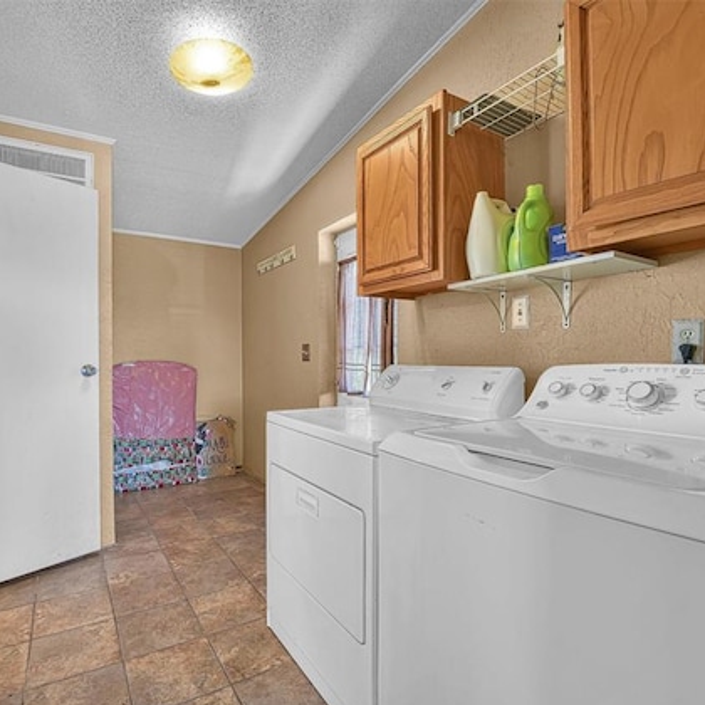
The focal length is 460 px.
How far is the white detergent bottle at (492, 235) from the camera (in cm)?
155.5
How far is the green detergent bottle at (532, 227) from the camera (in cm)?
143.7
